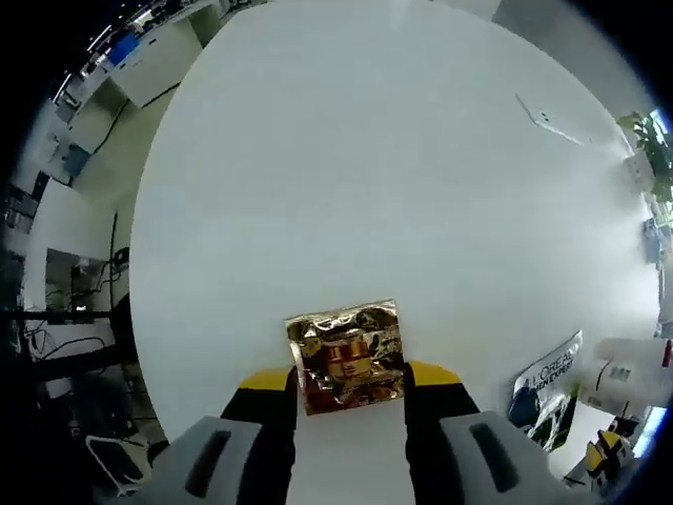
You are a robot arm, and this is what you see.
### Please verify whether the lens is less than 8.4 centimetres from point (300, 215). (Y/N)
N

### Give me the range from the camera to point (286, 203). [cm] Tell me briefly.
Looks like 13.3 centimetres.

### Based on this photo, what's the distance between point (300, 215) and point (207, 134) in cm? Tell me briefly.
My estimate is 12.9 centimetres.

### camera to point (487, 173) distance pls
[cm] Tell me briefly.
I'd say 13.7 centimetres.

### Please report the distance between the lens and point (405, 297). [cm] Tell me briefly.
Approximately 12.5 centimetres.

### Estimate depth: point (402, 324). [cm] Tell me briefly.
About 12.3 centimetres from the camera.

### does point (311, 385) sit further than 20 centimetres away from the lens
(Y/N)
N

